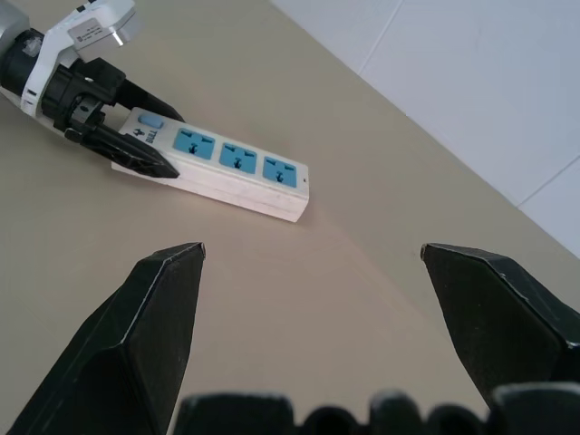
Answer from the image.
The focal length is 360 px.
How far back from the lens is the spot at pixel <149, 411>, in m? Estimated at 0.065 metres.
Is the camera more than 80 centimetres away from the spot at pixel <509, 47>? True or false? False.
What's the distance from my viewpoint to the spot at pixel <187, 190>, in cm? The camera is 31.3 centimetres from the spot at pixel <187, 190>.
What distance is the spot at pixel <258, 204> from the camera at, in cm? It's roughly 33.0 centimetres from the lens.
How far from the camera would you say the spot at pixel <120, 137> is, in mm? Roughly 268 millimetres from the viewpoint.
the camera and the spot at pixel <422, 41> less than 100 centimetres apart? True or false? True.
